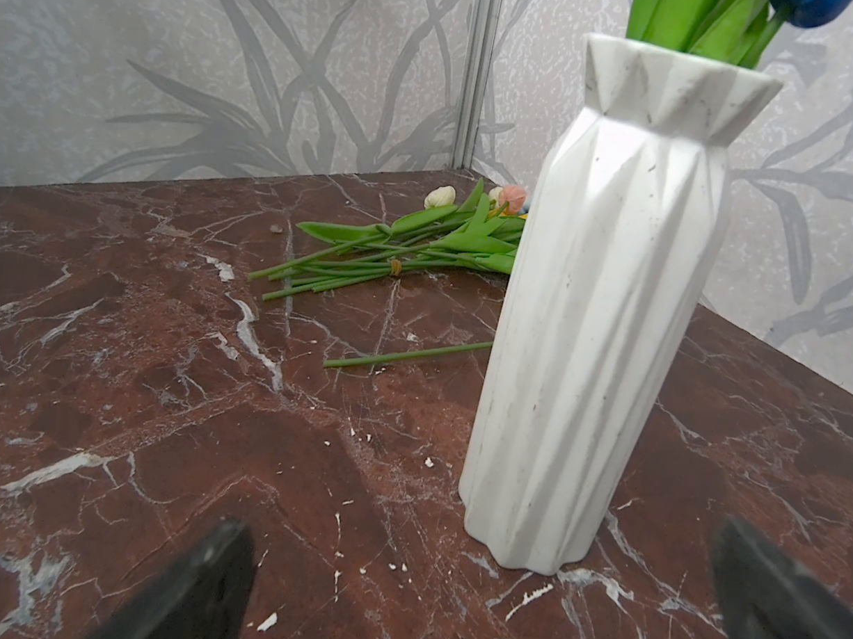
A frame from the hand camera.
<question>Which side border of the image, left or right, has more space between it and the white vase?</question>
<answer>left</answer>
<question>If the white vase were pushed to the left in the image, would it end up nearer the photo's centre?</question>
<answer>yes</answer>
